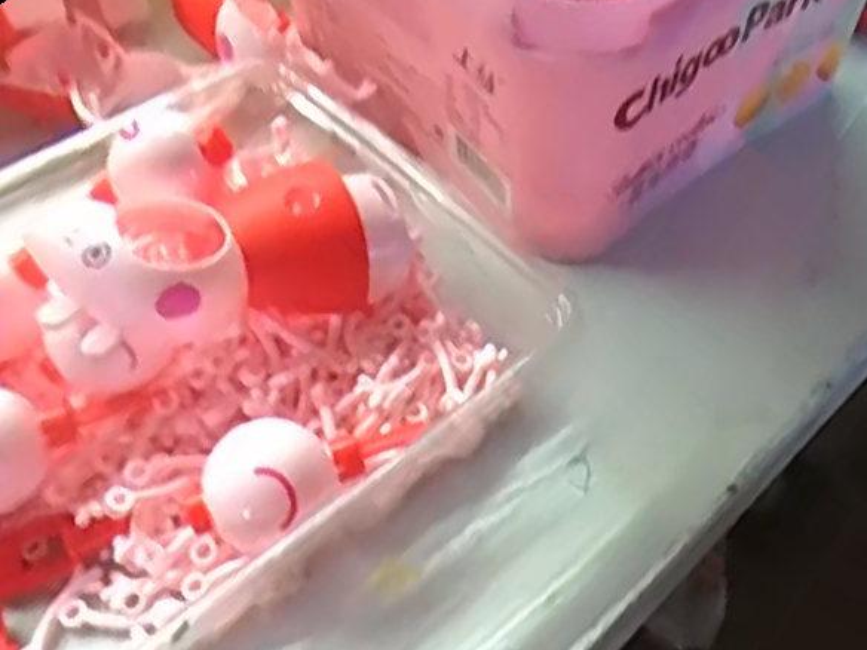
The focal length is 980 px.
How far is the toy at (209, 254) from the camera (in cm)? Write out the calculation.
Opposite edges: (48, 283), (406, 222)
Physical size ≈ 10.8 cm
Apparent size = √((406 − 48)² + (283 − 222)²) = 363 px
Distance from the camera = focal length × physical size ÷ apparent size = 980 × 10.8 ÷ 363 = 29.2 cm
